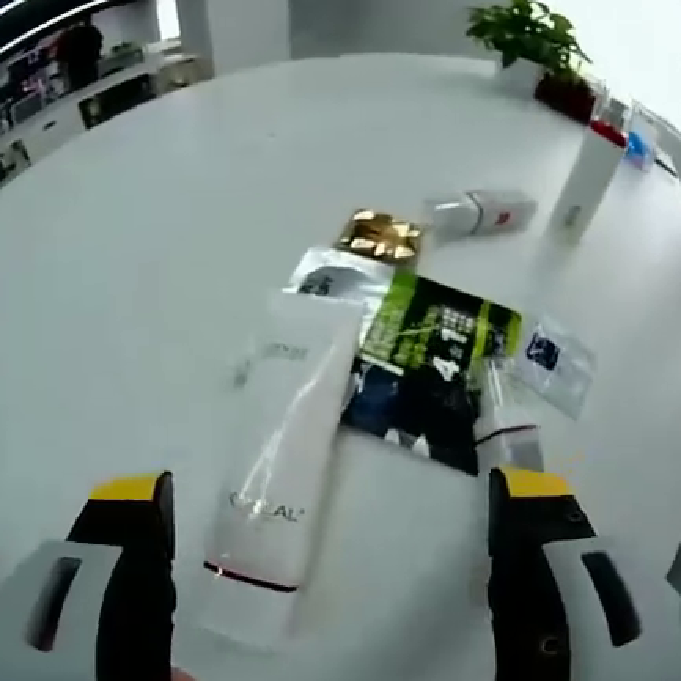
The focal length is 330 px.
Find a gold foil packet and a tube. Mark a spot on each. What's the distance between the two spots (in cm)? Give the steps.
Gold foil packet: at (381, 236), depth ≈ 24.9 cm
Tube: at (260, 546), depth ≈ 11.0 cm
Gap in the image plane ≈ 17.4 cm
Depth gap = 24.9 - 11.0 = 13.9 cm
Total distance = sqrt(gap in the image plane^2 + depth gap^2) = sqrt(17.4^2 + 13.9^2) = 22.3 cm
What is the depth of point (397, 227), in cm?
25.6
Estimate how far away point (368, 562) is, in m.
0.13
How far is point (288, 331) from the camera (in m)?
0.18
